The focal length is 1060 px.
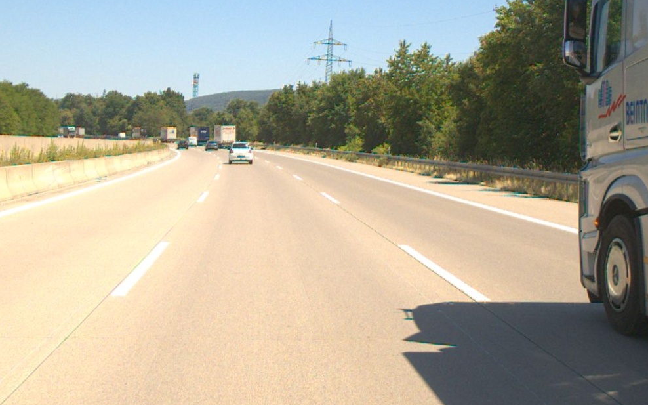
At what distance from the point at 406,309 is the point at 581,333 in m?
1.78

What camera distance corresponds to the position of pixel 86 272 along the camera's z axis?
12822 mm

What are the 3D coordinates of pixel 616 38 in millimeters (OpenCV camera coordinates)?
(2309, -1238, 8412)

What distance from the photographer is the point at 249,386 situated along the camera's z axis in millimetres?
6928

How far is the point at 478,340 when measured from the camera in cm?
864

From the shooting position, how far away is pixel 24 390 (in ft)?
21.8

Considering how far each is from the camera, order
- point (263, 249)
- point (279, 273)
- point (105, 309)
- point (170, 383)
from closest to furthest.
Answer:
point (170, 383), point (105, 309), point (279, 273), point (263, 249)

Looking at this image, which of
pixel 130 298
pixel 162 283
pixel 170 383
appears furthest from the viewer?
pixel 162 283

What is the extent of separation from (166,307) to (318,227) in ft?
33.6

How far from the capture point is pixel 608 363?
311 inches

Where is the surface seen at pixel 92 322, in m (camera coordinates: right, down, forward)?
(-2.01, 0.99, 9.20)

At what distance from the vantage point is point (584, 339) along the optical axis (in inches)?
346

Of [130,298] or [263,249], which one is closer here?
[130,298]

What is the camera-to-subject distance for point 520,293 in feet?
37.5

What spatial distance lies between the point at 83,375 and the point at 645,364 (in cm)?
402

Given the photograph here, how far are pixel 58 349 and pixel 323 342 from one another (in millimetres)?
2078

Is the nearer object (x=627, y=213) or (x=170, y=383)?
(x=170, y=383)

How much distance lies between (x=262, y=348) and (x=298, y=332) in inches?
34.4

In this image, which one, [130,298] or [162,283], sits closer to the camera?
[130,298]

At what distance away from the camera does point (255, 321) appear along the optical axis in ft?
30.4

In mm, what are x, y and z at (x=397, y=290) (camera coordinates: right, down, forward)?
(787, 902, 11560)

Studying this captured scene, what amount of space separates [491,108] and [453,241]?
145 feet

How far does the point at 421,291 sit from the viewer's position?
1150cm
